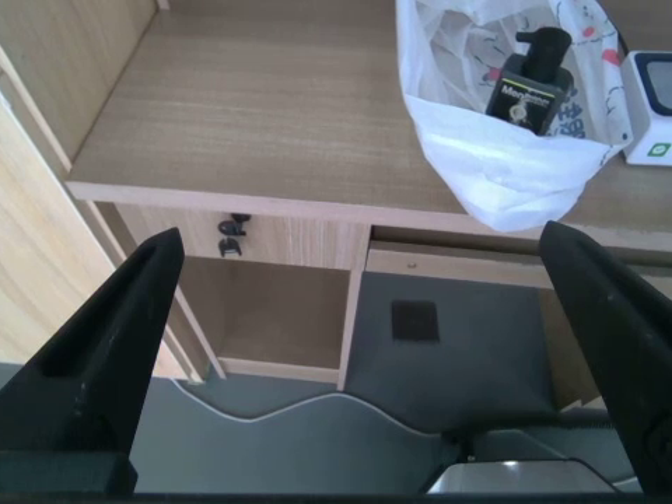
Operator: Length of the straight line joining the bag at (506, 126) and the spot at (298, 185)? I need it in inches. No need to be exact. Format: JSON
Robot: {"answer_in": 8}
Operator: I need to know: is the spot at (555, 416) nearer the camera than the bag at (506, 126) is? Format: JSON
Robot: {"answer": false}
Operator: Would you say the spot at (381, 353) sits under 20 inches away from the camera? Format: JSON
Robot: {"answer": false}
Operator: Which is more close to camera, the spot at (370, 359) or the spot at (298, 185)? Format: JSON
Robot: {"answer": "spot at (298, 185)"}
